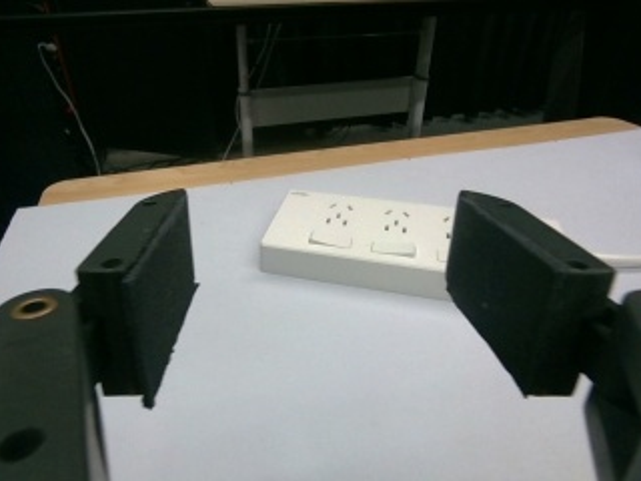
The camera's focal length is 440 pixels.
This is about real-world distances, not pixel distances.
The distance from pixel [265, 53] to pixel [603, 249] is 1759 millimeters.
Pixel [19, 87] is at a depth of 1228 millimeters.
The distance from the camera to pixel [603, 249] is 357 millimeters.
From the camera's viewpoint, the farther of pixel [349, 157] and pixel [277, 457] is pixel [349, 157].
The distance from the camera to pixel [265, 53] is 1846 millimeters.
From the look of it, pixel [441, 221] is 340 millimeters from the camera.
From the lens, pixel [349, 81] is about 1967 millimeters away.
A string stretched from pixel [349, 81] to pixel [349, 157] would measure 1570 millimeters.
